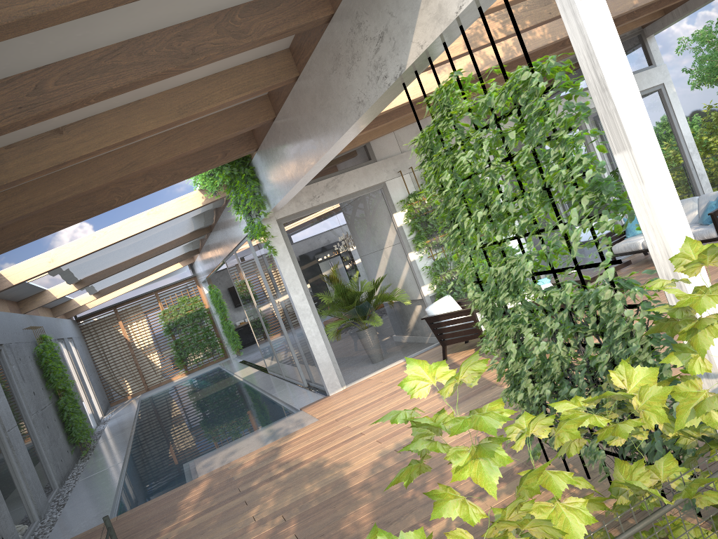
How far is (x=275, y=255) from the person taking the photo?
8492 millimetres

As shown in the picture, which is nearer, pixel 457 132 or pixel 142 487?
pixel 457 132

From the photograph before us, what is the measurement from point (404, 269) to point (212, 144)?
4.09 m

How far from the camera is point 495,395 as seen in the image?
6.09 meters

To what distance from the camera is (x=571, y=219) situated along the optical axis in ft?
9.27

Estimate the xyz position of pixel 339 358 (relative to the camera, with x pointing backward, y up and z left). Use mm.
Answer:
(-9128, -1312, 293)

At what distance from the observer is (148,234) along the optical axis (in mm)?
10751

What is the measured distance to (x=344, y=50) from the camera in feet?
14.4

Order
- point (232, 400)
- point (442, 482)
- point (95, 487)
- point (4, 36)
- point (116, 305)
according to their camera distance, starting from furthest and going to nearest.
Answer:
point (116, 305)
point (232, 400)
point (95, 487)
point (442, 482)
point (4, 36)

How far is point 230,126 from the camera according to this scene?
635cm

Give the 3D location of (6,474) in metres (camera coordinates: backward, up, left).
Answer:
(-7.79, -2.57, 4.42)

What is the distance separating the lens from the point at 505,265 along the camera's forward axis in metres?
3.57

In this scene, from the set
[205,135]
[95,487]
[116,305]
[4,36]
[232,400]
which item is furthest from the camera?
[116,305]

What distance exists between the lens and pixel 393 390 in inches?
309

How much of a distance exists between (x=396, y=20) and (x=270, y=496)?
13.8 ft

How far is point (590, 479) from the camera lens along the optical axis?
3773 mm

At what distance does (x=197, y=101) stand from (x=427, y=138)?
2.24 meters

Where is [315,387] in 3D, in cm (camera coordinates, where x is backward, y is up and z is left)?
(-1012, -191, 70)

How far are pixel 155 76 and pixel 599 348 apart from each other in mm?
3132

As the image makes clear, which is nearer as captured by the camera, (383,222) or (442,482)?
(442,482)

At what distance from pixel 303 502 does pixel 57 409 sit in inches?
342

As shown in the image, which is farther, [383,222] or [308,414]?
[383,222]

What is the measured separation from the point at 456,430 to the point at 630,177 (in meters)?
1.61
